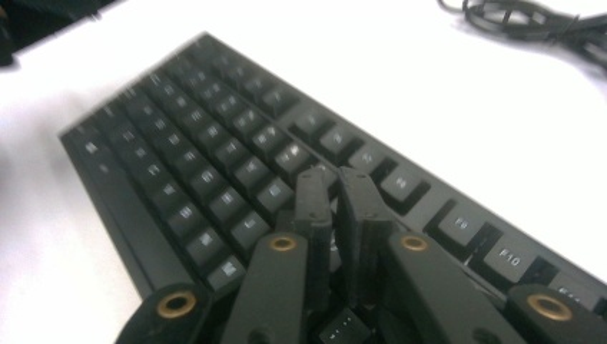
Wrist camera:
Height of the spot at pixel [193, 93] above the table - 2 centimeters.
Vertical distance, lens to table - 14 centimeters.
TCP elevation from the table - 5 centimeters.
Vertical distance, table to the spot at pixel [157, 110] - 2 centimeters.
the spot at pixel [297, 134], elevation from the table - 2 centimeters.
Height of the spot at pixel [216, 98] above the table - 2 centimeters.
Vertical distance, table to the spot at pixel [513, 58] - 0 centimeters.
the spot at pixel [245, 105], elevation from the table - 2 centimeters.
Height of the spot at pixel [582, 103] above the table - 0 centimeters.
